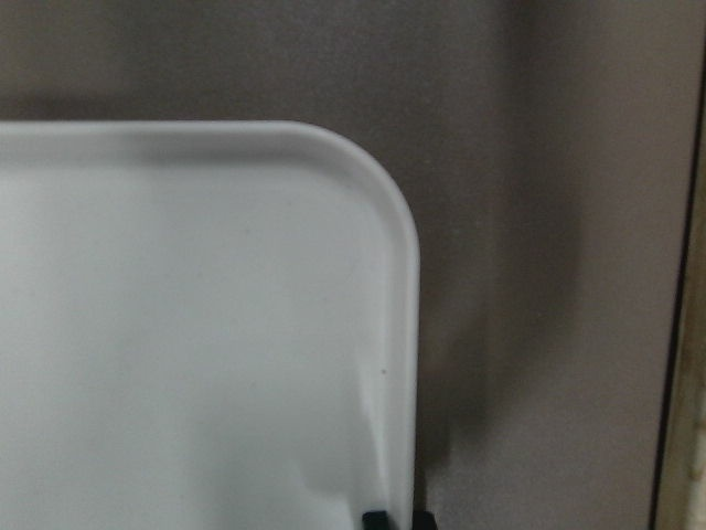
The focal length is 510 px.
Please report the distance between the lens and pixel (222, 332). Give it in cm. The depth is 14.3 cm.
What's the camera depth reading for pixel (688, 413)? Give it in cm. Looks like 14.4 cm.
Estimate how far from the lens pixel (651, 247) is. Give it in cm. Roughly 14.6 cm.
Determine whether pixel (171, 46) or pixel (606, 473) is closer to the camera. It looks like pixel (171, 46) is nearer.
